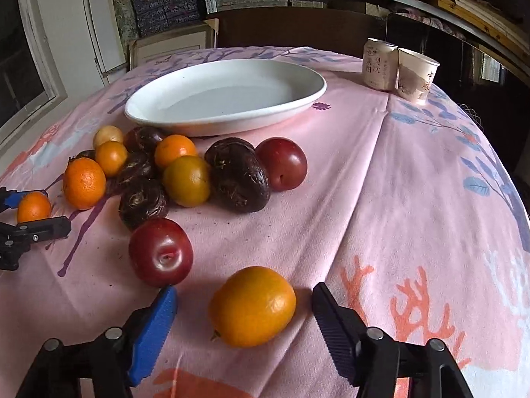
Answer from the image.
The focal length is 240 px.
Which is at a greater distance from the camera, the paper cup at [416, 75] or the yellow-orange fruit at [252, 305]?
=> Farther: the paper cup
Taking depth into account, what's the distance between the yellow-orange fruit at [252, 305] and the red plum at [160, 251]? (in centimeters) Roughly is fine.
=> Best guess: 5 cm.
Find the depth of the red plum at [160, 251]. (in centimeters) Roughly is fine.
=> 11 cm or so.
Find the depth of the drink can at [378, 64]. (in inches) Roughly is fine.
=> 11 in.
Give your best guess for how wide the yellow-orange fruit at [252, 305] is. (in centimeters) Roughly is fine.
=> It measures about 4 cm.
